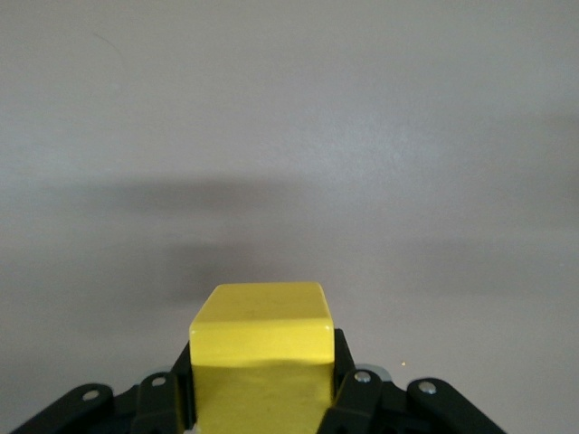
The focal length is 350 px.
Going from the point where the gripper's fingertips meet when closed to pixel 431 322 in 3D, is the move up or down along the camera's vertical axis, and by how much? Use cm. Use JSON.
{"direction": "down", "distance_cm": 3.8}

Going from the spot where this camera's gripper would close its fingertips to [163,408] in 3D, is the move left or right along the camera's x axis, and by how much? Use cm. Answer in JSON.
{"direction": "left", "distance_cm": 2.4}

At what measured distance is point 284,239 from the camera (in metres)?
0.317

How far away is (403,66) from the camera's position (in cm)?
30.0

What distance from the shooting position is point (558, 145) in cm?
30.9

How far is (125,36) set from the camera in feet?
0.968

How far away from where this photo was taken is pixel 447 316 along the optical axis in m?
0.327

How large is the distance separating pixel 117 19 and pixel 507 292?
42.4 cm

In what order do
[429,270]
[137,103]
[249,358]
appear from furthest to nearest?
1. [429,270]
2. [137,103]
3. [249,358]

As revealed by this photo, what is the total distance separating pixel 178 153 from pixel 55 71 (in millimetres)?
125

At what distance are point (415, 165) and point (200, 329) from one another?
0.822 ft

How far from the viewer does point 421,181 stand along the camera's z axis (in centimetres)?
31.2

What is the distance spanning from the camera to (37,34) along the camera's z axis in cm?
29.4

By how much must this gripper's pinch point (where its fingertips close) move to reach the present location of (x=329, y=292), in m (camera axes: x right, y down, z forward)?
(0.046, 0.009, 0.160)

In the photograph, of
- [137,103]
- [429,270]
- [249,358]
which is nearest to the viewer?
[249,358]

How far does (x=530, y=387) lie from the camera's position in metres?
0.336

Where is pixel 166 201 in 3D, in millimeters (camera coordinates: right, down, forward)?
(-112, -15, 312)

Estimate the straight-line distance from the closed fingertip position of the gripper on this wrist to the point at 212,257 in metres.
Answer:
0.168

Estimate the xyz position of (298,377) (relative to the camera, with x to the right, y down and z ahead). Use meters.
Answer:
(0.003, 0.056, 0.122)

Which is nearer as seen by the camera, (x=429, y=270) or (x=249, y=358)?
(x=249, y=358)

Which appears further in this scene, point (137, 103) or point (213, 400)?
point (137, 103)

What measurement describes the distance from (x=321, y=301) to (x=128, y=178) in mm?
240

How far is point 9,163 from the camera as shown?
0.307m

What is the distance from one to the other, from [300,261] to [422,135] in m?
0.156

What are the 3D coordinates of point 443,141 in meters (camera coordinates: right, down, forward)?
(0.134, -0.068, 0.308)

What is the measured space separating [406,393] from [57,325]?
337 mm

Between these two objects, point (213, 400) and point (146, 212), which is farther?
point (146, 212)
